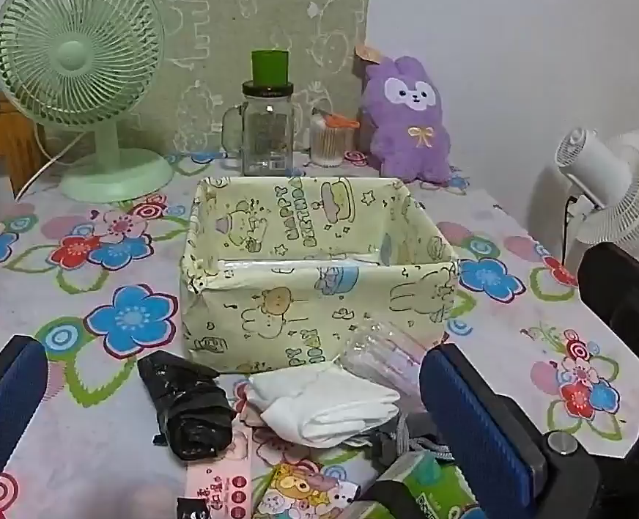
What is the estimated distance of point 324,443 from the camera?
24.5cm

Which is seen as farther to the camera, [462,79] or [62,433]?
[462,79]

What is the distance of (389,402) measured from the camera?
26.6 centimetres

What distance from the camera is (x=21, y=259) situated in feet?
1.382

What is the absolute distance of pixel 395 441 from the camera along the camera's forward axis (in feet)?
0.855

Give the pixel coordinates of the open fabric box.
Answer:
(318, 267)

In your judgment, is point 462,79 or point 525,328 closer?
point 525,328

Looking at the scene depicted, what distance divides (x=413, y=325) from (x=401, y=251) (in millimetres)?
93

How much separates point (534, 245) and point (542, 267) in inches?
2.22

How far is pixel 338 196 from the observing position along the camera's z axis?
0.425m

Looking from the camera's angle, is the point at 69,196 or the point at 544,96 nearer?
the point at 69,196

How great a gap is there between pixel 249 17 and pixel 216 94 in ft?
0.460

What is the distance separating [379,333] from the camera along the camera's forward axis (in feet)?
0.992

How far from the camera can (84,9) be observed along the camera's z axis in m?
0.389

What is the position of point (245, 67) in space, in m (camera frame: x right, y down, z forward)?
(-0.113, -0.310, 0.679)

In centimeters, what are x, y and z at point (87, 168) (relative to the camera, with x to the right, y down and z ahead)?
(-33.6, -12.9, 58.7)

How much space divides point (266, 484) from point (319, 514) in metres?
0.050

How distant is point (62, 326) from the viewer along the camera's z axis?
349mm
